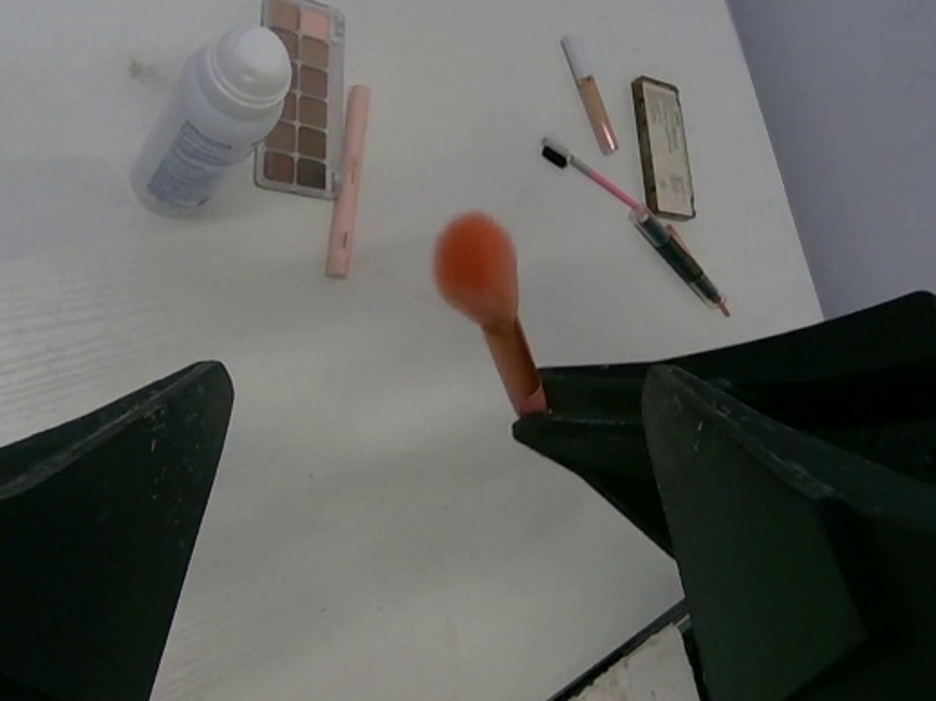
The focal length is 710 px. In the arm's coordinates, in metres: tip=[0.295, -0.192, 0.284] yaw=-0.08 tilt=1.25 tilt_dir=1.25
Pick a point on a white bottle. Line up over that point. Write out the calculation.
White bottle: at (226, 100)
Going straight down, the gripper lands at: (154, 451)
Offset right in the picture ≈ -0.019 m, ignoring height (the point only appears right of the landing spot because of the viewpoint)
Offset up in the picture ≈ 0.124 m
Picture right, in the arm's axes = (cos(yaw), sin(yaw)) = (cos(-0.08), sin(-0.08)) = (0.997, -0.080)
Picture up, in the arm's axes = (-sin(yaw), cos(yaw)) = (0.080, 0.997)
Move = offset right × picture right + offset up × picture up = -0.019 × (0.997, -0.080) + 0.124 × (0.080, 0.997) = (-0.009, 0.125) m
New position = tip + move = (0.295, -0.192) + (-0.009, 0.125) = (0.286, -0.067) m
Length of the move = √((-0.009)² + 0.125²) = 0.125 m
Lined up before the move (within 0.02 m)? 0.125 ≥ 0.02, so no
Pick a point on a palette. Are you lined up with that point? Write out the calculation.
Palette: at (299, 158)
Going straight down, the gripper lands at: (154, 451)
Offset right in the picture ≈ 0.059 m
Offset up in the picture ≈ 0.176 m
Picture right, in the arm's axes = (cos(yaw), sin(yaw)) = (cos(-0.08), sin(-0.08)) = (0.997, -0.080)
Picture up, in the arm's axes = (-sin(yaw), cos(yaw)) = (0.080, 0.997)
Move = offset right × picture right + offset up × picture up = 0.059 × (0.997, -0.080) + 0.176 × (0.080, 0.997) = (0.073, 0.171) m
New position = tip + move = (0.295, -0.192) + (0.073, 0.171) = (0.368, -0.021) m
Length of the move = √(0.073² + 0.171²) = 0.186 m
Lined up (within 0.02 m)? 0.186 ≥ 0.02, so no
